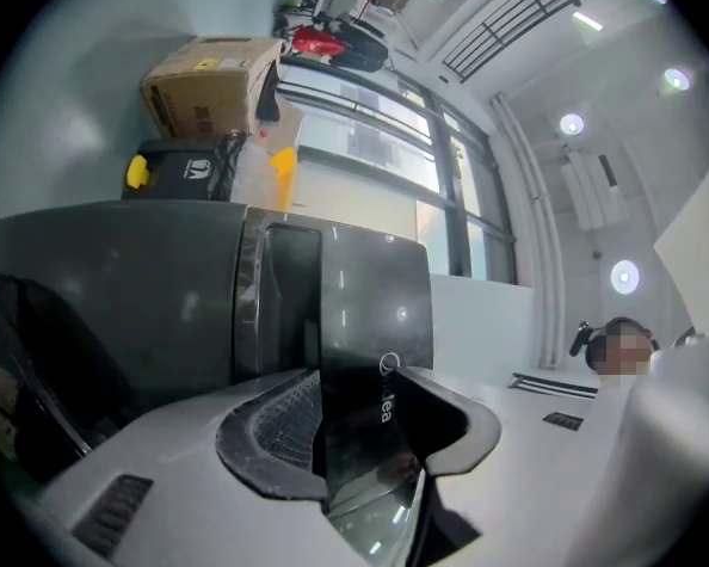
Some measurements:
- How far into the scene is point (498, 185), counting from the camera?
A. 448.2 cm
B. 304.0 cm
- B.
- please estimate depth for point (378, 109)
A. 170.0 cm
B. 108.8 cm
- A.
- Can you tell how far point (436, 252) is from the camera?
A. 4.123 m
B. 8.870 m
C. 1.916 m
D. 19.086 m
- C.
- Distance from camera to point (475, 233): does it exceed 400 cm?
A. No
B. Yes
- A.
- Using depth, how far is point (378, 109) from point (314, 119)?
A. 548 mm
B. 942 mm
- B.
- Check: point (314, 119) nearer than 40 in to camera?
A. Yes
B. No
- B.
